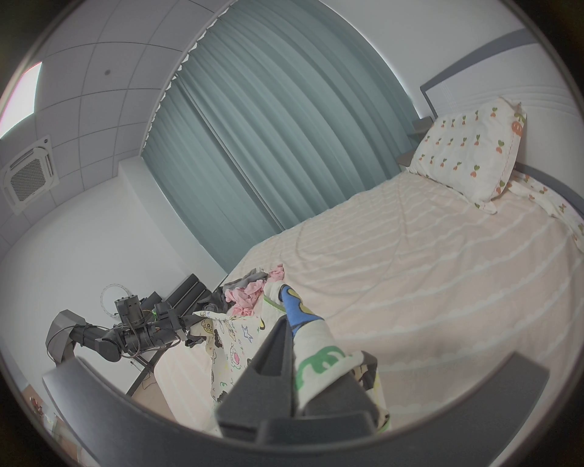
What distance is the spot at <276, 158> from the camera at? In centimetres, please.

That's 141.9 cm.

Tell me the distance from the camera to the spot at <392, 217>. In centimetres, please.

57.9 cm, roughly.

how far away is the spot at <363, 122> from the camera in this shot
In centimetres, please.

Estimated at 105.6 cm.

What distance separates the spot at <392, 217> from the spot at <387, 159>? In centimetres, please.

I get 91.7 cm.

